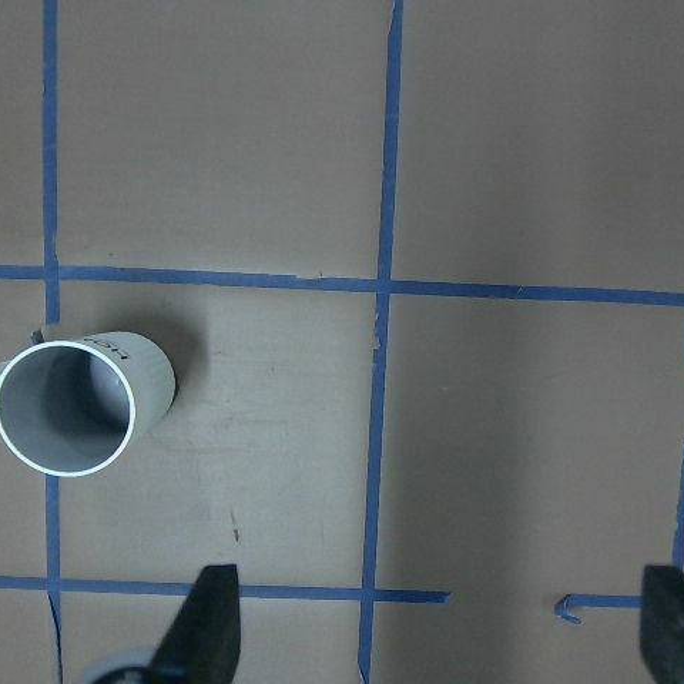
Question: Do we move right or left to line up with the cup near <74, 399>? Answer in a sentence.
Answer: That's left.

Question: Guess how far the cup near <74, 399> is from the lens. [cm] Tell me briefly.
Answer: Somewhere near 48 centimeters.

